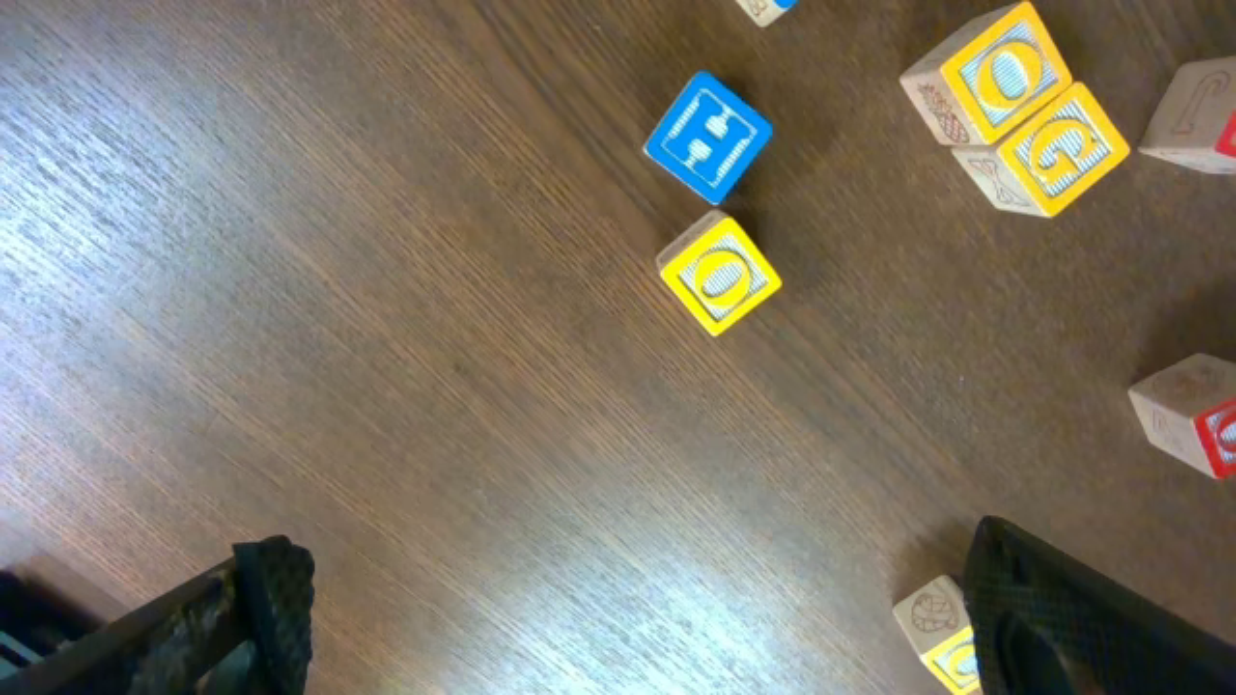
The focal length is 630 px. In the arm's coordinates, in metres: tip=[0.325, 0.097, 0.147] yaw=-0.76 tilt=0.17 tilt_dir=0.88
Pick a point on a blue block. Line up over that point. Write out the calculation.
Blue block: pixel (705, 138)
Where the gripper would land: (622, 321)
Offset right in the image: about 0.025 m
Offset up in the image: about 0.068 m
Image right, in the arm's axes = (cos(yaw), sin(yaw)) = (cos(-0.76), sin(-0.76)) = (0.725, -0.689)
Image up, in the arm's axes = (-sin(yaw), cos(yaw)) = (0.689, 0.725)
Move = offset right * image right + offset up * image up = 0.025 * (0.725, -0.689) + 0.068 * (0.689, 0.725) = (0.065, 0.032) m
Goal = tip + move = (0.325, 0.097) + (0.065, 0.032) = (0.390, 0.129) m
Distance to move = sqrt(0.065^2 + 0.032^2) = 0.072 m
Lined up already (within 0.02 m)? 0.072 >= 0.02, so no
